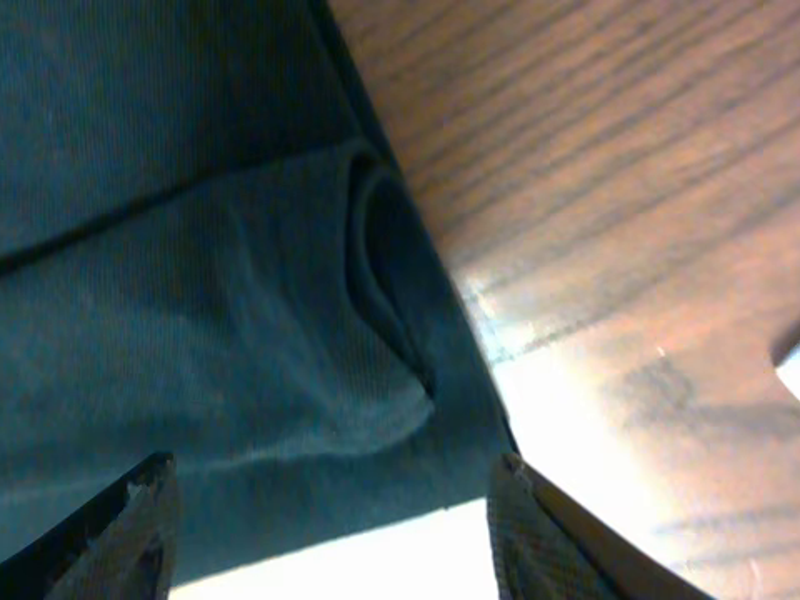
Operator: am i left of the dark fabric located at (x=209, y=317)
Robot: No
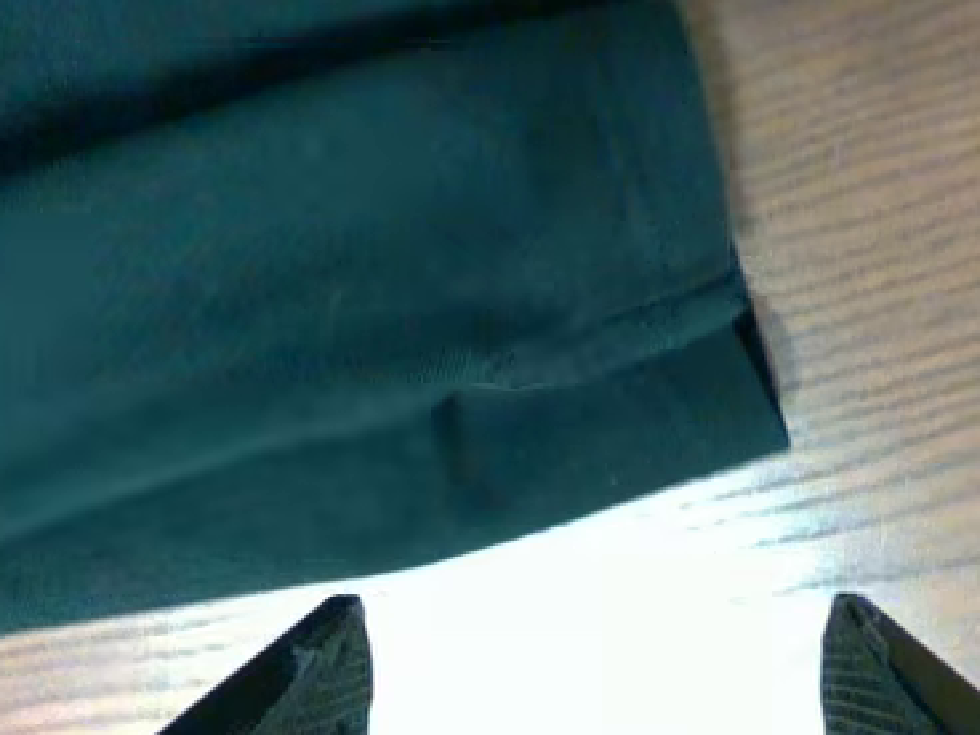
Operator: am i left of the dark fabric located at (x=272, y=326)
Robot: No
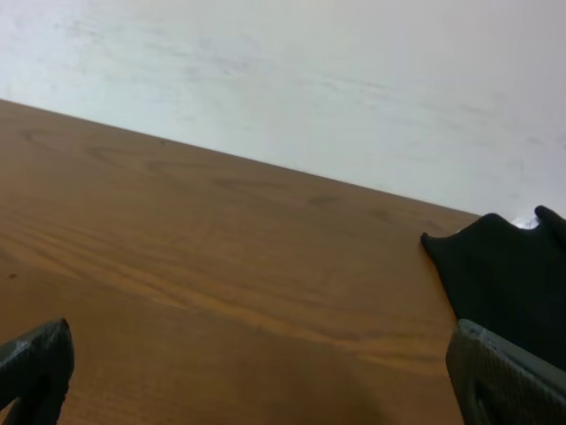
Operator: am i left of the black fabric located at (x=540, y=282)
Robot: Yes
